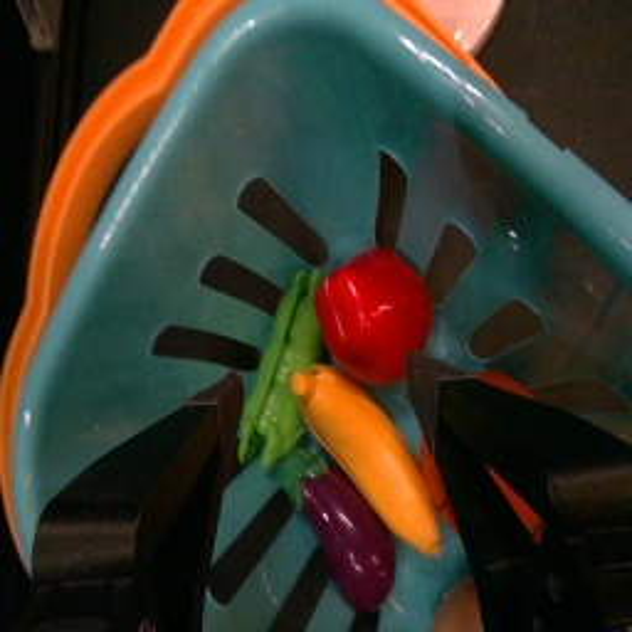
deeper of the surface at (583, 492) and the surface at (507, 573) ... the surface at (507, 573)
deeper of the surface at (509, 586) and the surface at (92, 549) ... the surface at (509, 586)
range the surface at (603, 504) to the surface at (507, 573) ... 1.5 inches
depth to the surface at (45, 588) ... 2.7 inches
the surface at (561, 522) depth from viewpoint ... 2.8 inches
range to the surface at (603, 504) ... 2.8 inches
